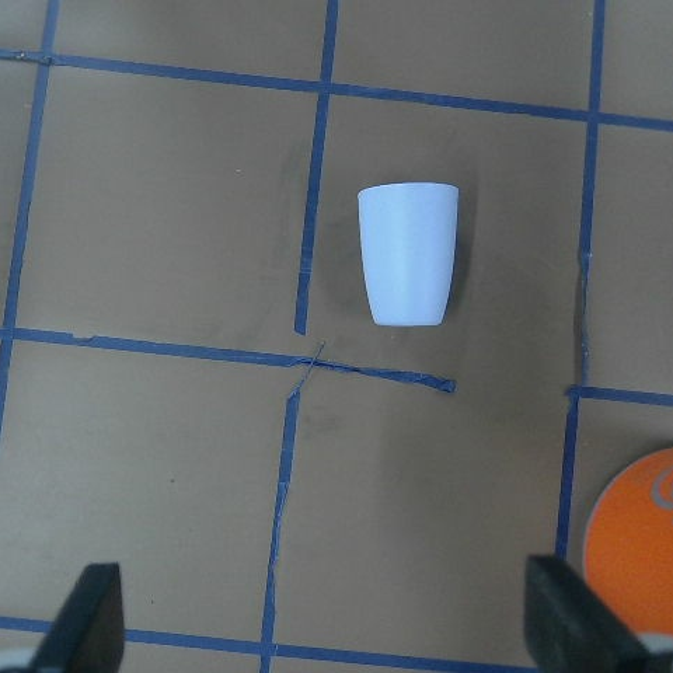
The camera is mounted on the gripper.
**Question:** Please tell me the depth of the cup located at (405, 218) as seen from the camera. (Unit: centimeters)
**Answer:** About 48.7 centimeters.

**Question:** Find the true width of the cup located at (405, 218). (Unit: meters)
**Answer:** roughly 0.069 meters

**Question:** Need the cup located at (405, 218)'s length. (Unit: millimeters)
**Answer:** Estimated 107 millimeters.

